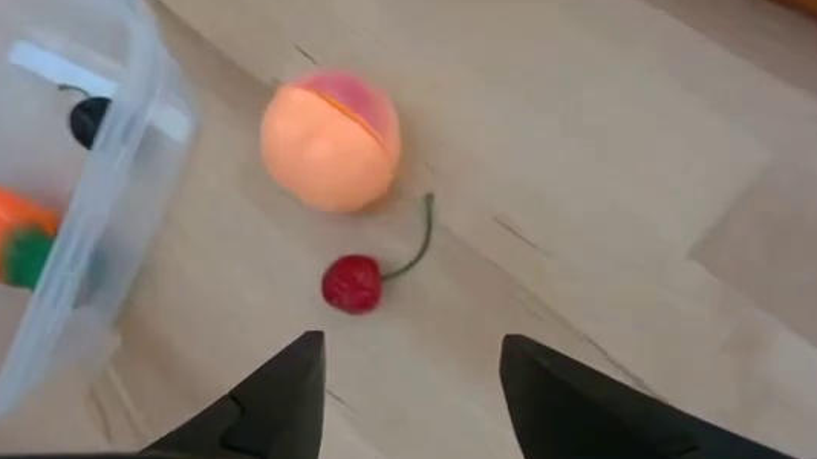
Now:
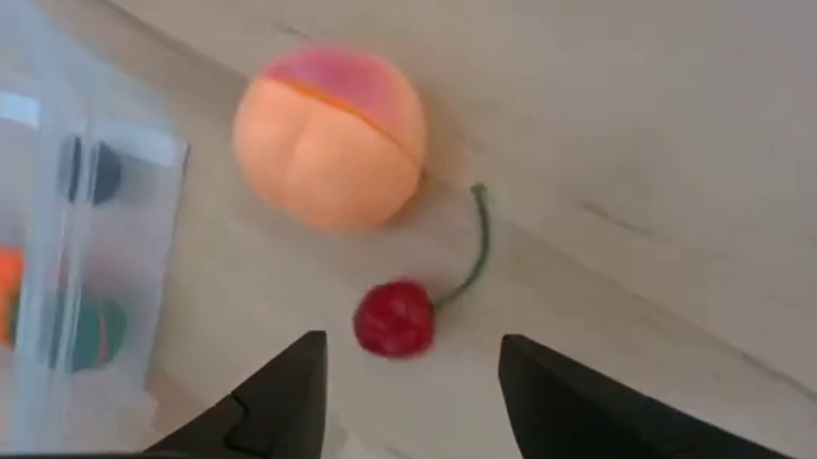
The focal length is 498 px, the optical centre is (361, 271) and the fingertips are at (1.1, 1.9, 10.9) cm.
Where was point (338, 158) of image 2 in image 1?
[342, 155]
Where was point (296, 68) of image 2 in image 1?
[322, 86]
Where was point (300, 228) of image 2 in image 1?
[284, 207]
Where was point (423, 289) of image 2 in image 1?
[377, 265]
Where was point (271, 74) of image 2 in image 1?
[304, 84]
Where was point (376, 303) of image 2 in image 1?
[341, 270]
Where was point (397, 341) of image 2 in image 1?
[352, 301]
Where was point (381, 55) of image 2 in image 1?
[377, 87]
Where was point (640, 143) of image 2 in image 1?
[543, 184]
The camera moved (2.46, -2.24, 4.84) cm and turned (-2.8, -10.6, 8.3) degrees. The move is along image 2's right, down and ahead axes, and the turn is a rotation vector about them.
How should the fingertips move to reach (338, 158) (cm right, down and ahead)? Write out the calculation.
Same point in image 1: (342, 155)
Lens distortion: small
Without the rotation = (342, 155) rotated by (2.8, 10.6, -8.3) degrees = (416, 125)
Parallax in x = 416 - 338 = 78 px
Pixels from centre = 416 - 361 = 55 px
Depth = (focal length * move right - pixels from centre * move ahead) / parallax = (498 * 2.46 - 55 * 4.84) / 78 = (1225.08 - 266.2) / 78 = 958.88 / 78 = 12.3 cm
Right of the camera = (x - centre x) * depth / focal length = (338 - 361) * 12.3 / 498 = -0.6 cm
Down from the camera = (y - centre y) * depth / focal length = (158 - 271) * 12.3 / 498 = -2.8 cm
From the fingertips = (right, down, depth) - fingertips = (-0.6, -2.8, 12.3) - (1.1, 1.9, 10.9) = (-1.7, -4.7, 1.4) cm
Between the fingers? no
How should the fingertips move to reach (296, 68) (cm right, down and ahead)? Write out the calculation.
Same point in image 1: (322, 86)
Lens distortion: small
Without the rotation = (322, 86) rotated by (2.8, 10.6, -8.3) degrees = (386, 59)
Parallax in x = 386 - 296 = 90 px
Pixels from centre = 386 - 361 = 25 px
Depth = (focal length * move right - pixels from centre * move ahead) / parallax = (498 * 2.46 - 25 * 4.84) / 90 = (1225.08 - 121) / 90 = 1104.08 / 90 = 12.3 cm
Right of the camera = (x - centre x) * depth / focal length = (296 - 361) * 12.3 / 498 = -1.6 cm
Down from the camera = (y - centre y) * depth / focal length = (68 - 271) * 12.3 / 498 = -5.0 cm
From the fingertips = (right, down, depth) - fingertips = (-1.6, -5.0, 12.3) - (1.1, 1.9, 10.9) = (-2.7, -6.9, 1.4) cm
Between the fingers? no
